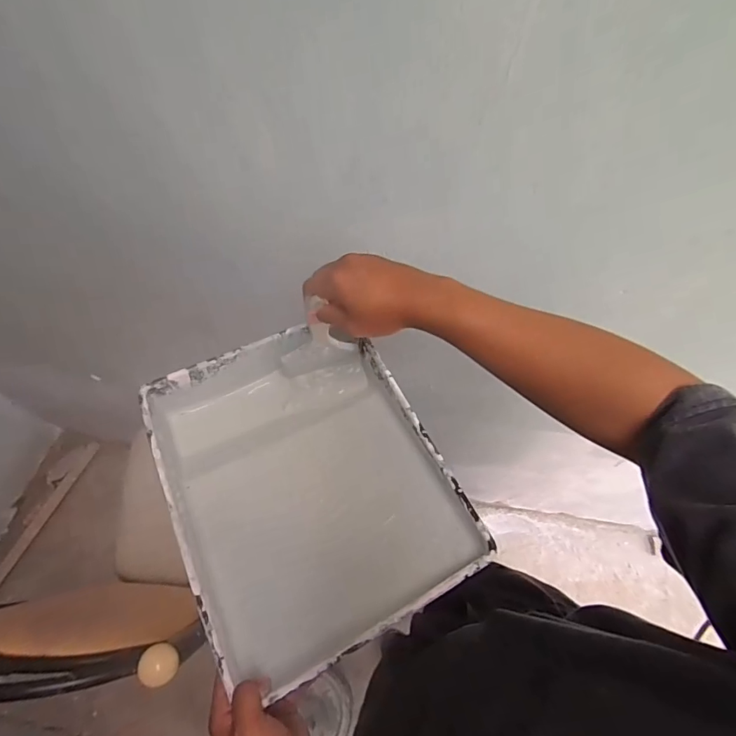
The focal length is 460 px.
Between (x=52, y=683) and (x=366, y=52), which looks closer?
(x=366, y=52)

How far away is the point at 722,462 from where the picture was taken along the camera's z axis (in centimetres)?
27.4

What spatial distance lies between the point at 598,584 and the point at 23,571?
1.80 metres

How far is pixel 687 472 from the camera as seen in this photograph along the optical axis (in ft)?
0.94

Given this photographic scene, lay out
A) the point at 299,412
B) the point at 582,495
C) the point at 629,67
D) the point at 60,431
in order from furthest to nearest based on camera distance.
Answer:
1. the point at 60,431
2. the point at 582,495
3. the point at 299,412
4. the point at 629,67

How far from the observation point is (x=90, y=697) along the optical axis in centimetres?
128.3

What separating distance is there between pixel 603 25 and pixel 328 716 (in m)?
1.30

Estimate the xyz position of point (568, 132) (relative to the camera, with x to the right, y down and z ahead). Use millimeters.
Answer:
(175, -206, 403)

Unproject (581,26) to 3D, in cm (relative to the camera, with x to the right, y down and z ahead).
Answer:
(15.1, -24.2, 32.7)

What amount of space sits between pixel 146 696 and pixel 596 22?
1675 millimetres

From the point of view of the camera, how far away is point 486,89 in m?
0.37

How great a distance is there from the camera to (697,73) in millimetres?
343

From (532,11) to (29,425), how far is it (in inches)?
70.59

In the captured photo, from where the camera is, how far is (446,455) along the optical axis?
1248 millimetres

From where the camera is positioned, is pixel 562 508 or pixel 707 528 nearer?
pixel 707 528

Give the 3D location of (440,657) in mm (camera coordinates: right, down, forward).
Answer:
(73, 289, 462)

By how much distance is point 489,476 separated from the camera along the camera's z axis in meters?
1.25

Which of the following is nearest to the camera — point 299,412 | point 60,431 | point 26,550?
point 299,412

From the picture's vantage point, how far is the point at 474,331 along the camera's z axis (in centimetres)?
39.3

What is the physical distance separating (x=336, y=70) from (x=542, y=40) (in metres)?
0.16

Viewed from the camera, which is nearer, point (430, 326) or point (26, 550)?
point (430, 326)

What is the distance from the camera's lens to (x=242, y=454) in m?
0.59

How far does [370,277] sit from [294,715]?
415 mm
